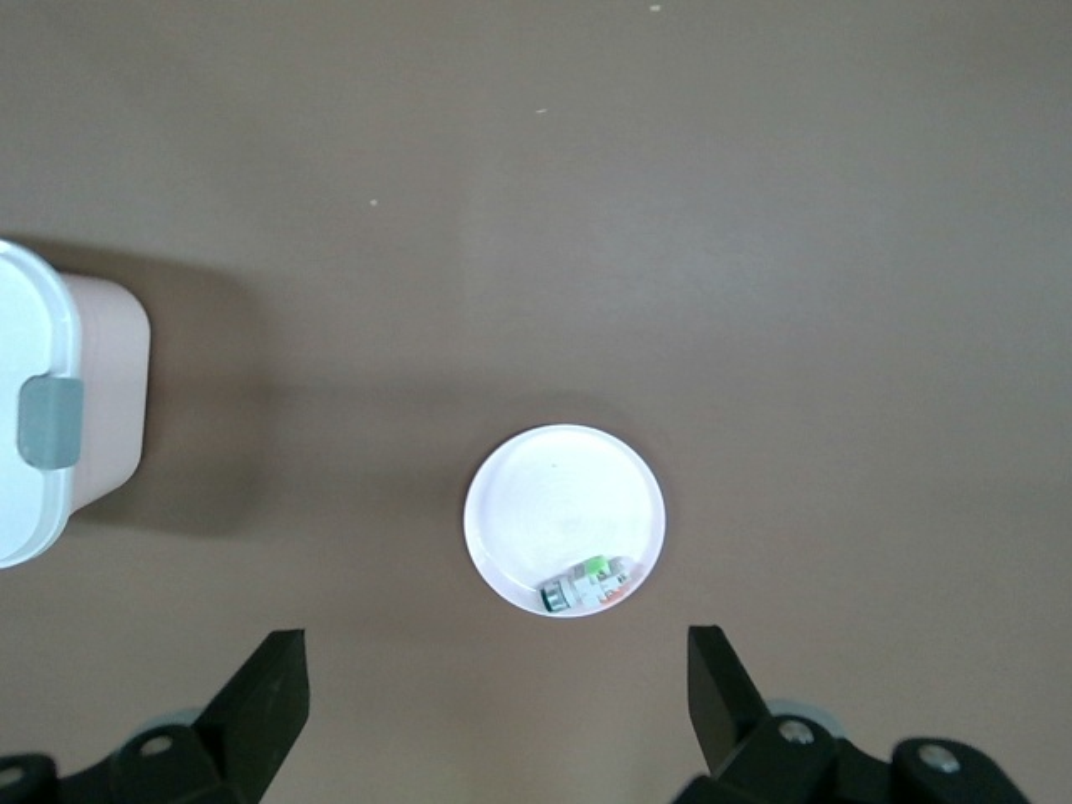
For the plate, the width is 18.5 cm.
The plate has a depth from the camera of 61.0 cm.
